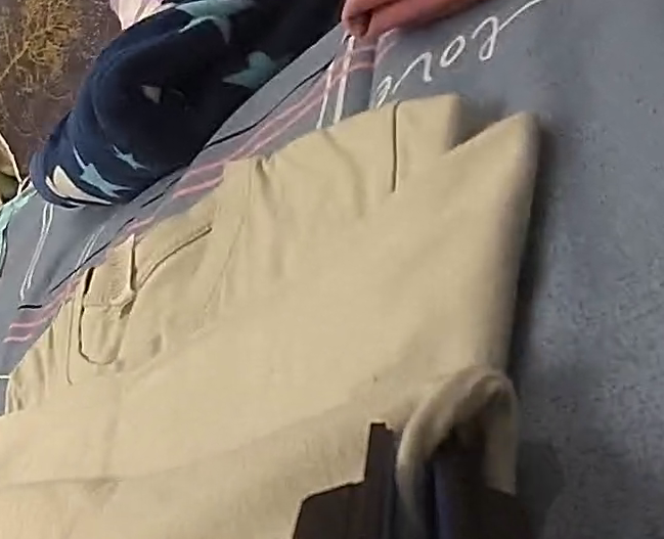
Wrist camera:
<question>which of point [139, 180] and point [57, 419] does the camera see from farther away</question>
<answer>Point [139, 180] lies farther out.</answer>
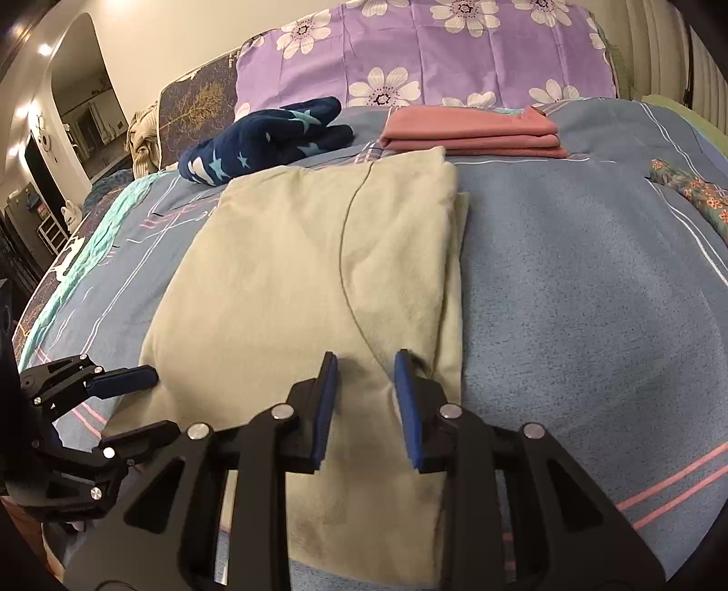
<question>which of point [265, 230] and point [605, 267] does the camera see from farther away</question>
<answer>Point [265, 230] lies farther out.</answer>
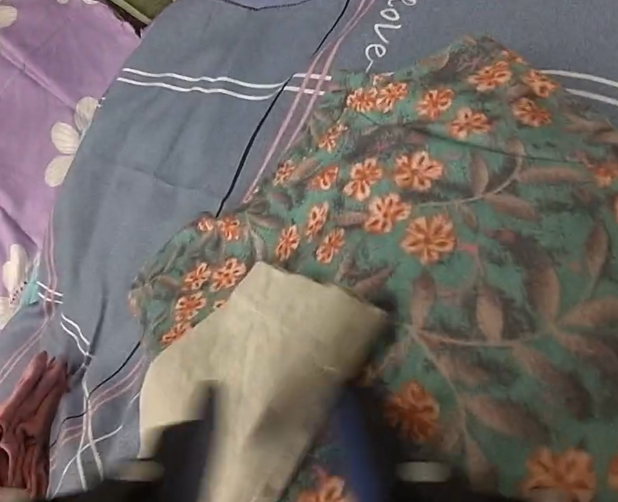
<question>which of point [467, 186] and point [233, 187] does the camera see from farther away</question>
<answer>Point [233, 187] lies farther out.</answer>
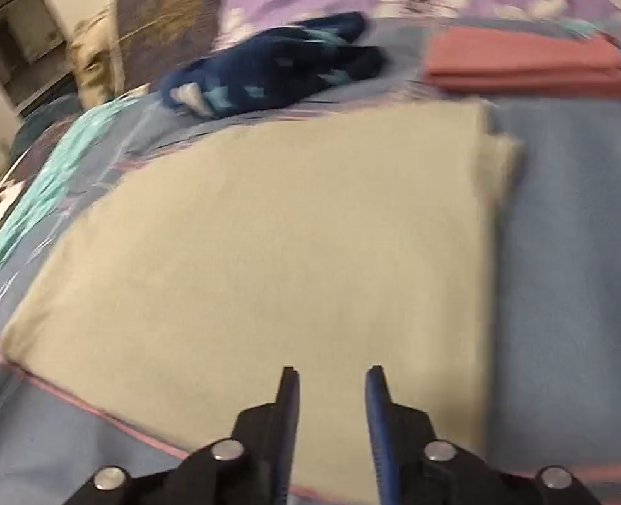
<question>which of point [230, 473] and point [361, 100] does the camera see from farther away</question>
<answer>Point [361, 100] lies farther out.</answer>
